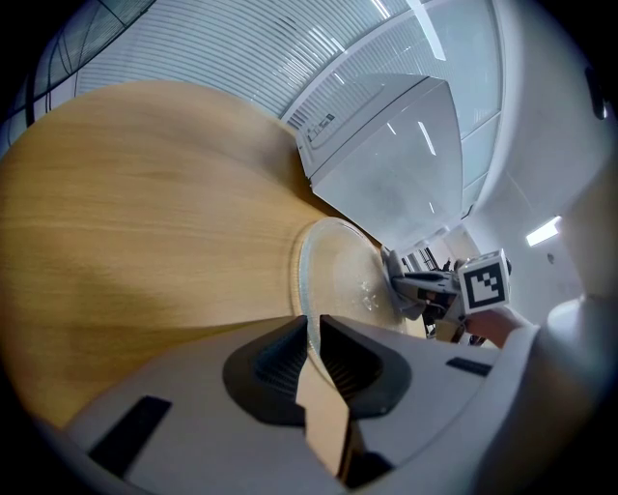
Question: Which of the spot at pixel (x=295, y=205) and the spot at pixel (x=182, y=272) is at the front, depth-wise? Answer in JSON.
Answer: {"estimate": "spot at pixel (x=182, y=272)"}

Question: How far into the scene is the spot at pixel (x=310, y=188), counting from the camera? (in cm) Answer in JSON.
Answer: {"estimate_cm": 26.1}

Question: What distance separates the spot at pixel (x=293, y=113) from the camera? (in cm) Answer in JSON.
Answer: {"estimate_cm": 52.9}

